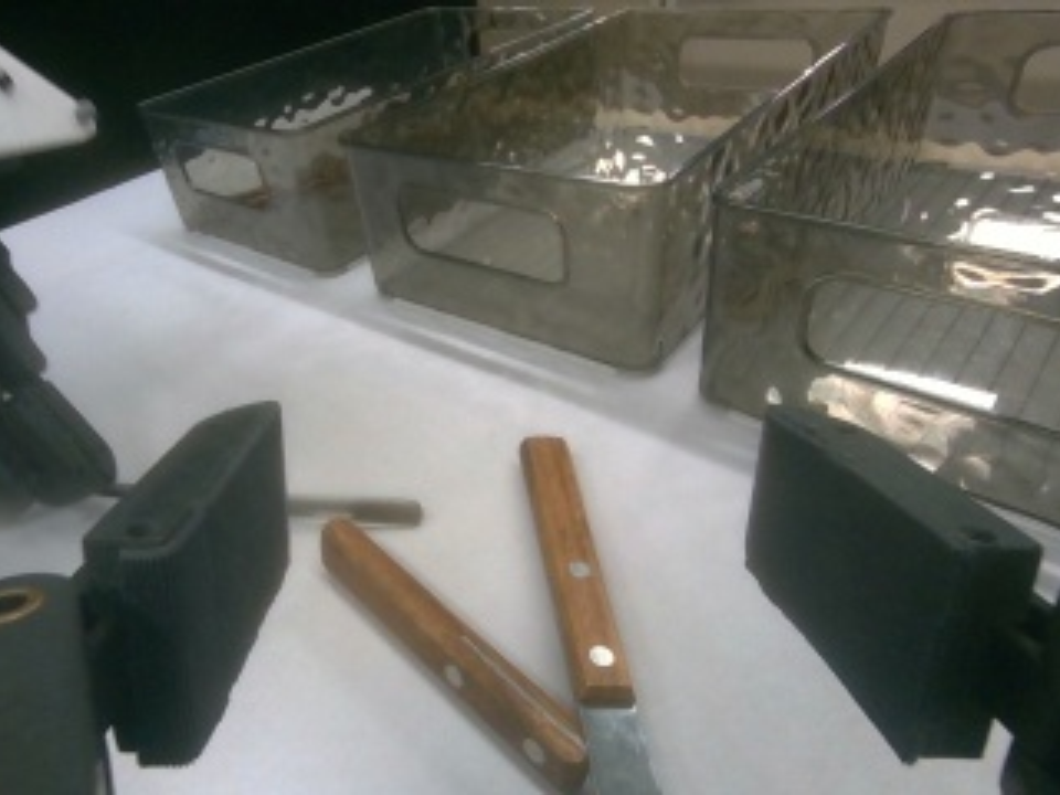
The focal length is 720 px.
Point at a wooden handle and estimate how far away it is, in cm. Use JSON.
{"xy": [534, 723], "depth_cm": 16.0}
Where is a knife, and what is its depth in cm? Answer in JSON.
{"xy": [601, 687], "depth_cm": 16.2}
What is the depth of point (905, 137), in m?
0.360
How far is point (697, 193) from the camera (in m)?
0.252
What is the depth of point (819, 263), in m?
0.202
